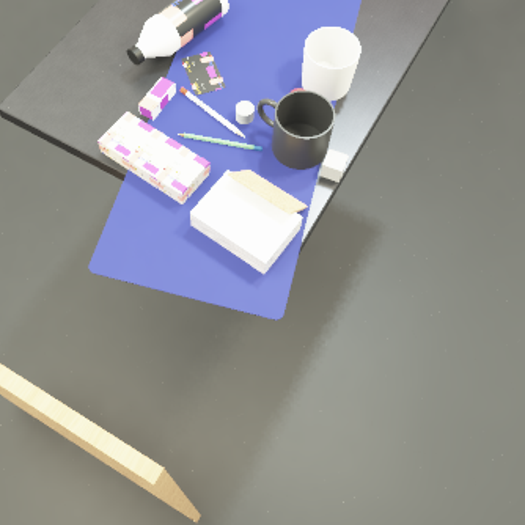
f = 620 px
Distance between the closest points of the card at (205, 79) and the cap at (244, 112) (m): 0.055
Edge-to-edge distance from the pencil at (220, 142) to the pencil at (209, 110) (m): 0.012
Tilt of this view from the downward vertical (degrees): 25
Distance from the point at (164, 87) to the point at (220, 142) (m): 0.136
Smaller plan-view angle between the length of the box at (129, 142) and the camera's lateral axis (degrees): 35
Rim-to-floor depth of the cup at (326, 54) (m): 0.075
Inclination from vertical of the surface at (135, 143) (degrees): 90
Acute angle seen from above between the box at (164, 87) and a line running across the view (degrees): 61
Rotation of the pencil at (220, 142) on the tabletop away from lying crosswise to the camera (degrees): 11
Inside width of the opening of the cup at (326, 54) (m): 0.085
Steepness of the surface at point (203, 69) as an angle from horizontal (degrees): 0
